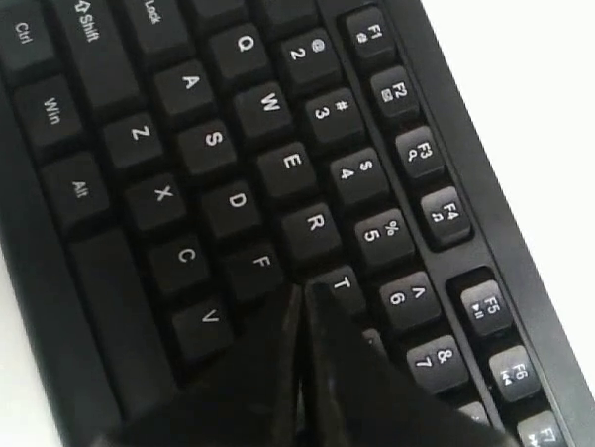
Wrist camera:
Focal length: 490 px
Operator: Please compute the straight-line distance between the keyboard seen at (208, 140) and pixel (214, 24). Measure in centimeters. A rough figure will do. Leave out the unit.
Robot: 3
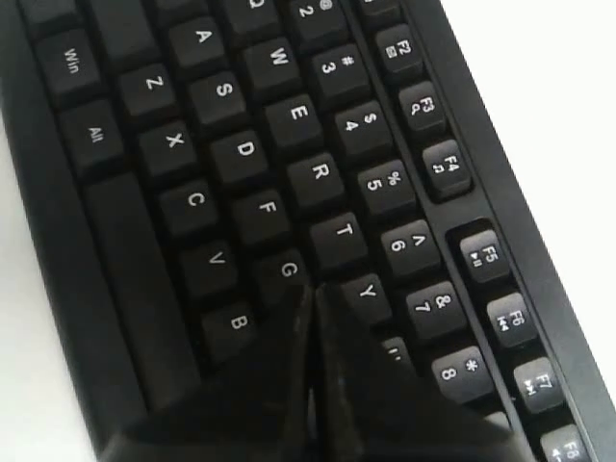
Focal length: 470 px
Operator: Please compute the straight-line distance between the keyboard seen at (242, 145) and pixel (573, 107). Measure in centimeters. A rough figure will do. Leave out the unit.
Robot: 11
